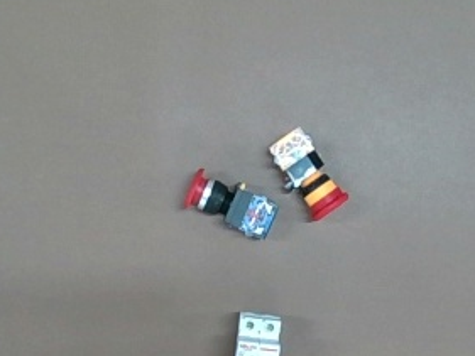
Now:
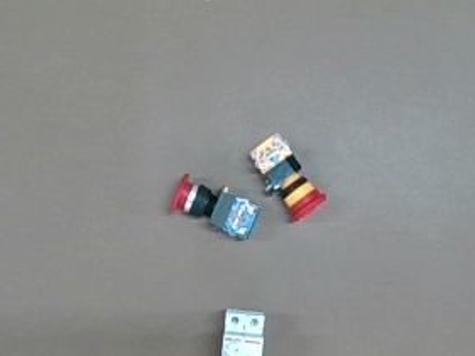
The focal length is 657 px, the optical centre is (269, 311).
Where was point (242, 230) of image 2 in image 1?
[259, 229]
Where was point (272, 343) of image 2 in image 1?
[288, 348]
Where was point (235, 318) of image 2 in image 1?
[250, 322]
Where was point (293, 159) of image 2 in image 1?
[315, 155]
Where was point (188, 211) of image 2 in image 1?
[202, 208]
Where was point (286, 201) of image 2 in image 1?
[306, 200]
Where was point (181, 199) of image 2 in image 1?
[196, 196]
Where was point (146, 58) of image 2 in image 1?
[160, 42]
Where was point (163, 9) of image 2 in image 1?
out of view
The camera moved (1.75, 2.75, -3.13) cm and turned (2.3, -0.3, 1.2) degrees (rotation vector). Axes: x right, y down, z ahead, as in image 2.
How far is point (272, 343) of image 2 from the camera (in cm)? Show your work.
Match in image 1: (288, 348)
Lens distortion: small
Corrected for the turn = (288, 348) rotated by (-2.3, 0.3, -1.2) degrees = (293, 374)
Parallax in y = 374 - 343 = 31 px
Pixels from centre = 374 - 311 = 63 px
Depth = (focal length * move down - pixels from centre * move ahead) / parallax = (657 * 2.75 - 63 * (-3.13)) / 31 = (1806.75 - (-197.19)) / 31 = 2003.94 / 31 = 64.6 cm
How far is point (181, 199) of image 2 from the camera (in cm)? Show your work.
Match in image 1: (196, 196)
Lens distortion: small
Corrected for the turn = (196, 196) rotated by (-2.3, 0.3, -1.2) degrees = (198, 225)
Parallax in y = 225 - 199 = 26 px
Pixels from centre = 225 - 311 = -86 px
Depth = (focal length * move down - pixels from centre * move ahead) / parallax = (657 * 2.75 - (-86) * (-3.13)) / 26 = (1806.75 - 269.18) / 26 = 1537.57 / 26 = 59.1 cm
